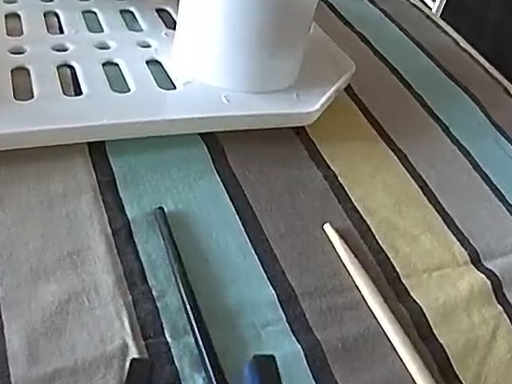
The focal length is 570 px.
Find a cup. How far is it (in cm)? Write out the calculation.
Pixel: (240, 29)
Endpoints: (179, 3), (311, 26)
Size in pixels = √((311 − 179)² + (26 − 3)²) = 134 px
Physical size ≈ 6.4 cm
Depth = focal length × physical size / size in pixels = 570 × 6.4 / 134 = 27.2 cm
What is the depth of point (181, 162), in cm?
24.4
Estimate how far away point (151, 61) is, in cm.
28.9
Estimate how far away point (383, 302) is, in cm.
20.9
